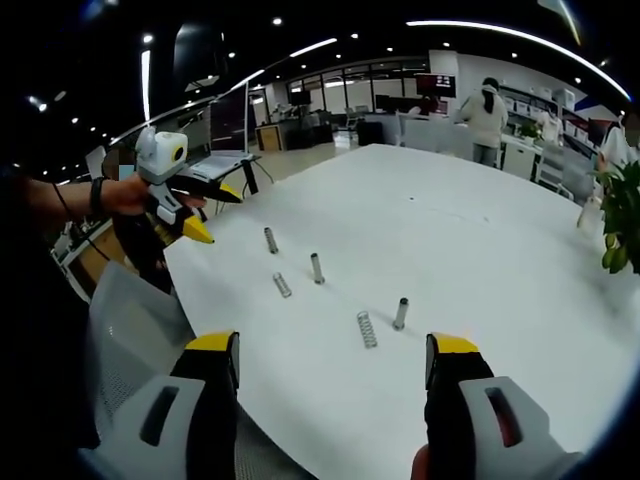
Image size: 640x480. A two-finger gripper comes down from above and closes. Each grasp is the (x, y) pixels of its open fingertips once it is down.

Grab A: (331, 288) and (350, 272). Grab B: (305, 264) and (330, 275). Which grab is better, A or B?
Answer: B

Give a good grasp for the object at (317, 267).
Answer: [[309, 282], [325, 259]]

